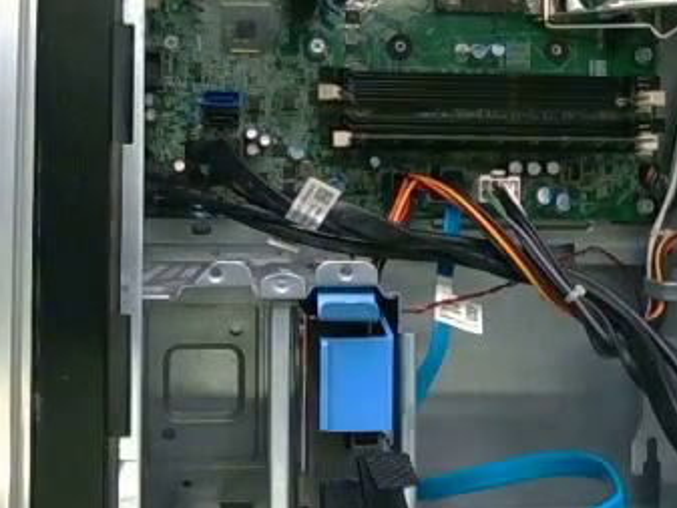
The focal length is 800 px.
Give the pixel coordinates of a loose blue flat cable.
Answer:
[571, 464]

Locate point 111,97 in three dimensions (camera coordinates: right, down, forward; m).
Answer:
(-0.058, -0.040, 0.200)

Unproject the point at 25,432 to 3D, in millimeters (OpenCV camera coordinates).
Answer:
(-145, 83, 372)

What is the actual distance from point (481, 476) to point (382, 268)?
0.09 m

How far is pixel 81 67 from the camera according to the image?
0.647 feet

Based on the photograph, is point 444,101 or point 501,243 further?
point 444,101

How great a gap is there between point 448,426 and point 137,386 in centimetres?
21.9

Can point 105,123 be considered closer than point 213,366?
Yes

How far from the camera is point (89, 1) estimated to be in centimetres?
19.7

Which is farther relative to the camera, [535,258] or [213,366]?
[213,366]

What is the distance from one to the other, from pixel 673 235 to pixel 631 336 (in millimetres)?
72

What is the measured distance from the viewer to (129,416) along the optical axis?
0.21 meters

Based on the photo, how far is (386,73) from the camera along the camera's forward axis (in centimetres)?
35.7

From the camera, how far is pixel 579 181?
37.3cm

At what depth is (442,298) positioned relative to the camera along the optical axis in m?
0.32

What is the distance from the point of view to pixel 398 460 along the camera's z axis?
164 mm

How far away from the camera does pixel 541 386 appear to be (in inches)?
15.77

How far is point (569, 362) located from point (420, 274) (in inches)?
4.33
